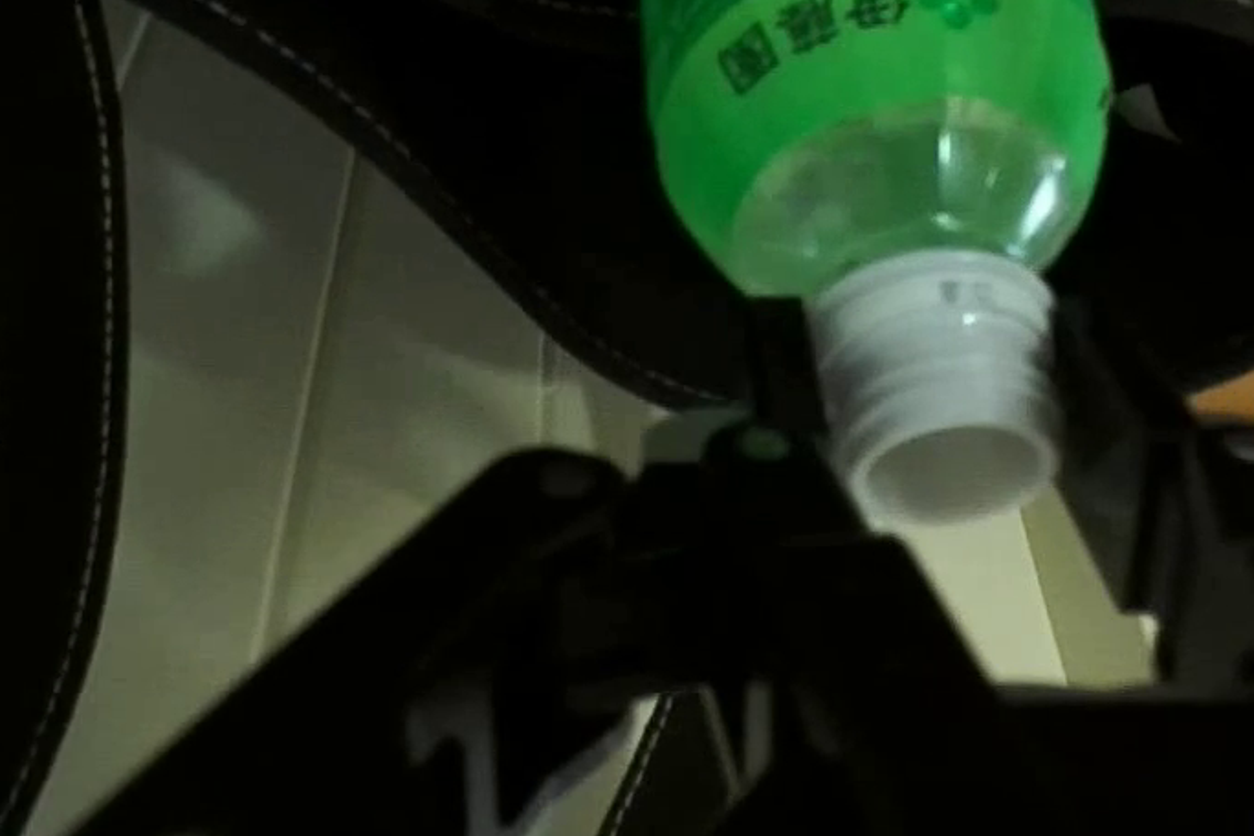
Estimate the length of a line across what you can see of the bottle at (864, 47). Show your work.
True size ≈ 6.0 cm
Edges: (645, 57), (1099, 38)
Apparent size = √((1099 - 645)² + (57 - 38)²) = 454 px
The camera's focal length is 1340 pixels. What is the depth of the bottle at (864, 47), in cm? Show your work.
Distance = focal length · true size / apparent size = 1340 · 6.0 / 454 = 17.7 cm
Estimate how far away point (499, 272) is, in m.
0.30
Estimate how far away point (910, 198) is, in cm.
16.4
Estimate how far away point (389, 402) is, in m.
0.43
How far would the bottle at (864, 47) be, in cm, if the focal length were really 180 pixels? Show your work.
Distance = focal length · true size / apparent size = 180 · 6.0 / 454 = 2.4 cm
